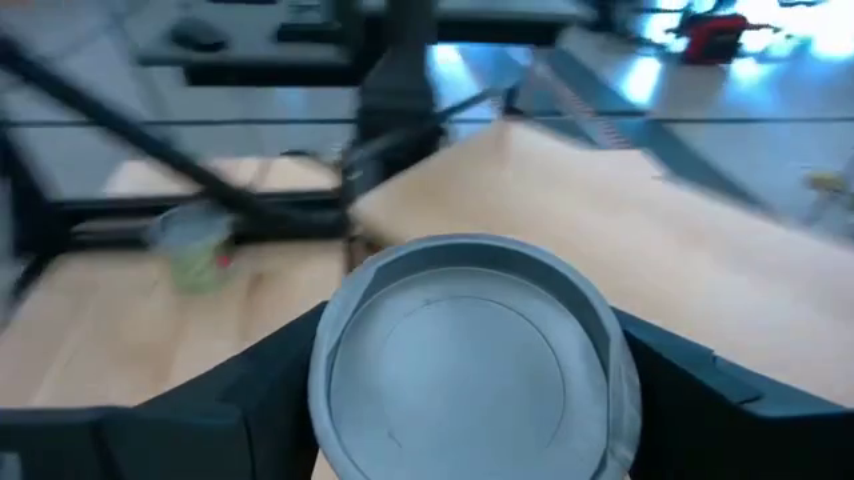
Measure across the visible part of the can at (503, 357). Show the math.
Actual size ≈ 6.2 cm
Edge pixels: (311, 357), (631, 357)
Apparent size = 631 - 311 = 320 px
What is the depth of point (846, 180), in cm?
231.1
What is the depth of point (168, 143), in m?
0.395
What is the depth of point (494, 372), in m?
0.093
